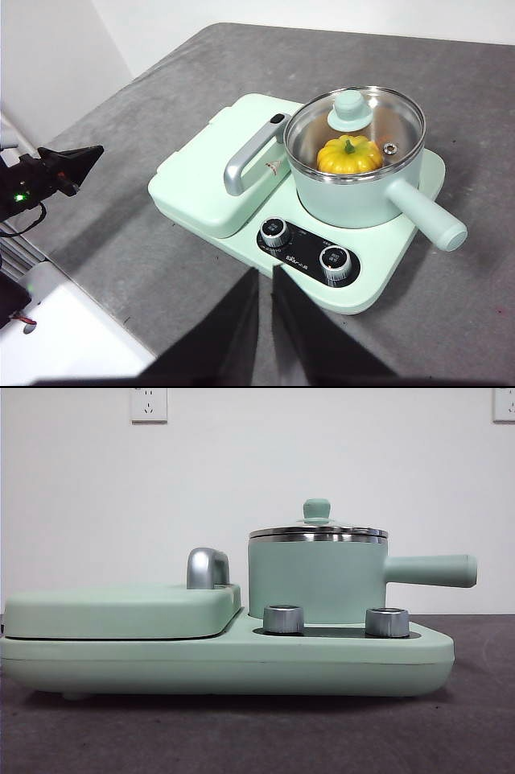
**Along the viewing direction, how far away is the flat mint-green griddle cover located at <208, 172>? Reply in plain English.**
Looks like 51.3 centimeters.

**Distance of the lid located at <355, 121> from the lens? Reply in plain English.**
39.4 centimeters or so.

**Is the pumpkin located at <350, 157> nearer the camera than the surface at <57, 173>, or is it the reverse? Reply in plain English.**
That would be the pumpkin located at <350, 157>.

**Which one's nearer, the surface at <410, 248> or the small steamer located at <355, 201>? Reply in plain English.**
The small steamer located at <355, 201> is closer.

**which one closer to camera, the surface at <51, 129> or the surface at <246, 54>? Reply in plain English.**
Looks like the surface at <246, 54>.

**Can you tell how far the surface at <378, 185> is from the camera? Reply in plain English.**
Maybe 37.6 centimeters.

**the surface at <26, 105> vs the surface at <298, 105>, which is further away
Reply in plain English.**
I think the surface at <26, 105>.

